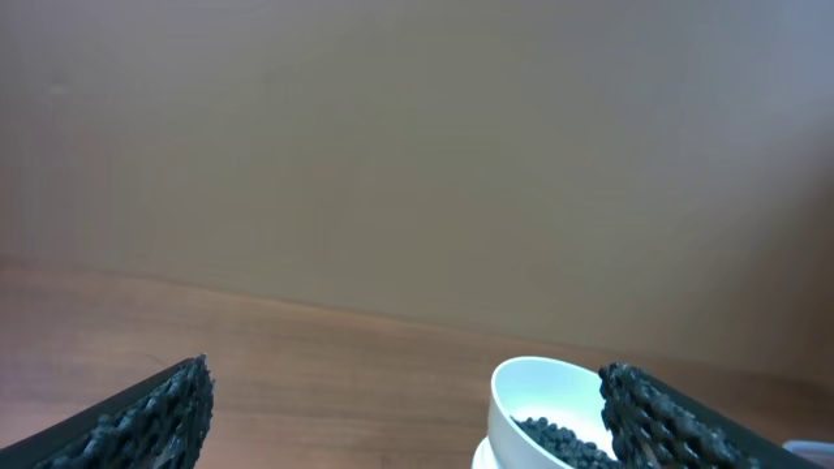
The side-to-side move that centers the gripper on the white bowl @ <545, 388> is 12.8 cm right.
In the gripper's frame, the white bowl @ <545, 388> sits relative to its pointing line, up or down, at 25.5 cm down.
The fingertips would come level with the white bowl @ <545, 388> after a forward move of 24.5 cm.
